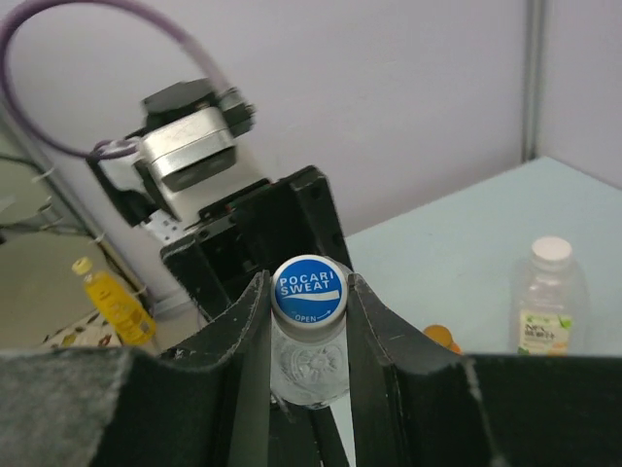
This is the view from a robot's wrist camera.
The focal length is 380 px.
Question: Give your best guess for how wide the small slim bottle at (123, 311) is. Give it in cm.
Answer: 6.3 cm

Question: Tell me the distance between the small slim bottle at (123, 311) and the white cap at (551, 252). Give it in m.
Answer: 0.753 m

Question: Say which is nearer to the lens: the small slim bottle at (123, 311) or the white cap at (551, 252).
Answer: the white cap

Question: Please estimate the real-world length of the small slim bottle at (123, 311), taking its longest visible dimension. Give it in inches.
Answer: 8.8 in

